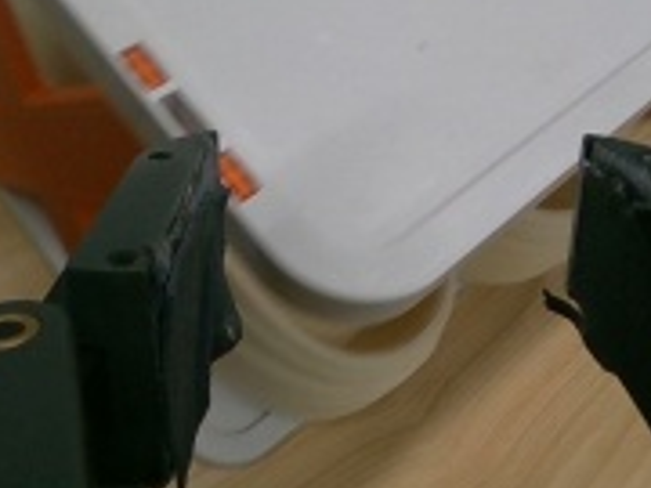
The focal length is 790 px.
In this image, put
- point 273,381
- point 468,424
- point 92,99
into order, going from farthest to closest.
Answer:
1. point 468,424
2. point 273,381
3. point 92,99

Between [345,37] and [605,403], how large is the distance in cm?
23.2

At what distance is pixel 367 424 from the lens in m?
0.301

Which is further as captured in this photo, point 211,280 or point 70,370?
point 211,280

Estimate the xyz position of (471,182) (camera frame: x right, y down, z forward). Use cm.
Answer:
(2.8, -1.2, 14.8)

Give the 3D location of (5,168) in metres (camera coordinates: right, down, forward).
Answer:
(-0.109, -0.026, 0.263)

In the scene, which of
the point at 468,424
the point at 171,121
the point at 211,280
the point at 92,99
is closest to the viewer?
the point at 211,280

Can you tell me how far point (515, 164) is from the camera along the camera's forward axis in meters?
0.152

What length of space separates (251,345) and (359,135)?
4.66 inches

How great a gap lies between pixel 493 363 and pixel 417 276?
0.653 ft

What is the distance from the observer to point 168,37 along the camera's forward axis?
145mm

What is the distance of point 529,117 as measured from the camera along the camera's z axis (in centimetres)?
15.8

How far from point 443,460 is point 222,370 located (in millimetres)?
92

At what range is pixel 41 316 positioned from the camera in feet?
0.235

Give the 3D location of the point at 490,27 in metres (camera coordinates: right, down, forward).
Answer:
(0.036, -0.047, 0.166)

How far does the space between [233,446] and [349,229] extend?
0.158m

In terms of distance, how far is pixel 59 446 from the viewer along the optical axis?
59mm

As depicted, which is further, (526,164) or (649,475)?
(649,475)

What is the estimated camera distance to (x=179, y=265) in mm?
79

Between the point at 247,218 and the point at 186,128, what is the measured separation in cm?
2.0

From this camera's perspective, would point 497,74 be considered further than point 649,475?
No

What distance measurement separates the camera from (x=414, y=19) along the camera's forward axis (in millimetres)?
161

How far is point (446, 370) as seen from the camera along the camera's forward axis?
1.041 ft
